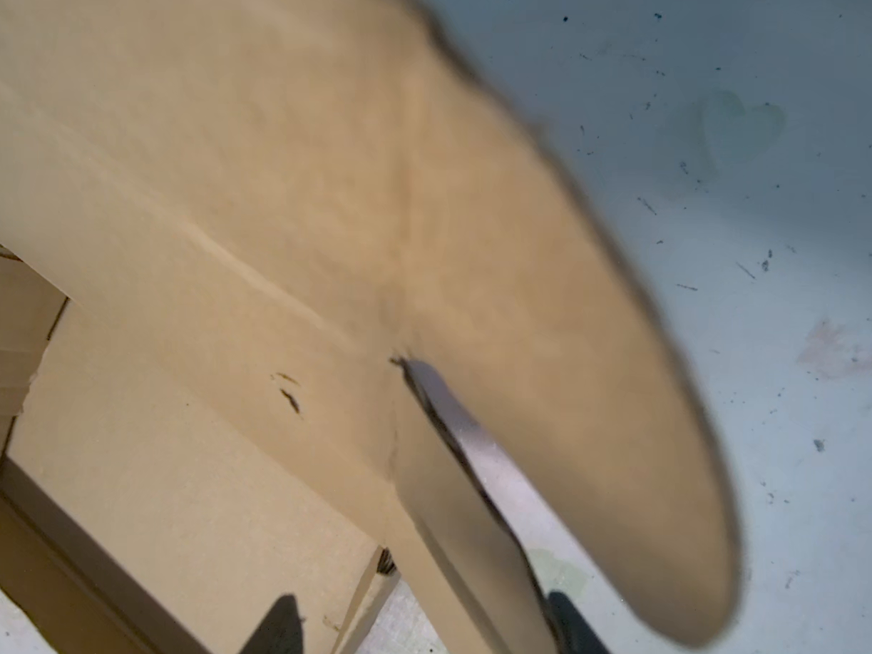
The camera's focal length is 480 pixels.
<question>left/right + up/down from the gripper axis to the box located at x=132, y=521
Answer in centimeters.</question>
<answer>left by 17.8, down by 14.7</answer>
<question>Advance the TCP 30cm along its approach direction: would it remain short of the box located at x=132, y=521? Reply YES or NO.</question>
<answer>NO.</answer>
